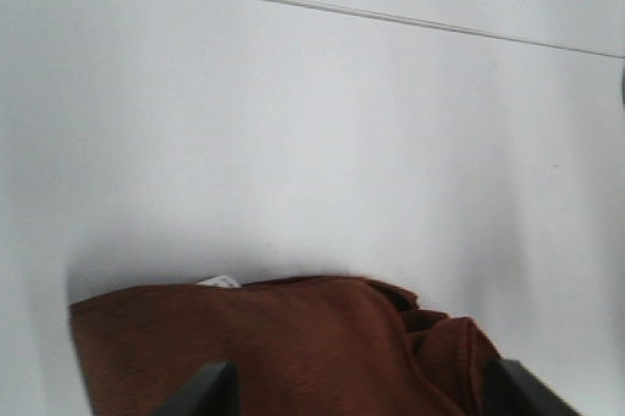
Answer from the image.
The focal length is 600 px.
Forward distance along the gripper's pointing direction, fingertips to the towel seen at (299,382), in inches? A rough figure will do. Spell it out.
five inches
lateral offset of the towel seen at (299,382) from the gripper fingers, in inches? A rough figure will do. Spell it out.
left one inch
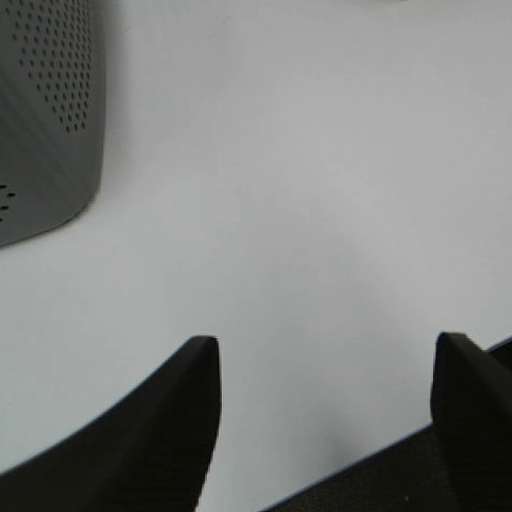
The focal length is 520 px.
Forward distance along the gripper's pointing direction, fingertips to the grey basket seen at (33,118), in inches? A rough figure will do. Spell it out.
nine inches
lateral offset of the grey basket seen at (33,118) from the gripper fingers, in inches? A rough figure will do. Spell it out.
left seven inches
